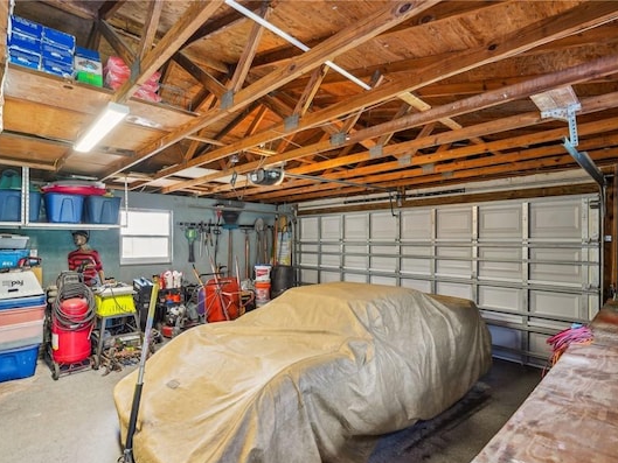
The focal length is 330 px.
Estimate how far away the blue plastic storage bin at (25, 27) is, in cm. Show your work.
Edge pixels: (11, 22), (42, 33)
Real size ≈ 18.5 cm
Size in the image = √((42 − 11)² + (33 − 22)²) = 33 px
Distance from the camera = focal length × real size / size in the image = 330 × 18.5 / 33 = 185.0 cm
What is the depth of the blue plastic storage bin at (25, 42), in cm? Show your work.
Edge pixels: (9, 39), (41, 48)
Real size ≈ 19.4 cm
Size in the image = √((41 − 9)² + (48 − 39)²) = 33 px
Distance from the camera = focal length × real size / size in the image = 330 × 19.4 / 33 = 194.0 cm
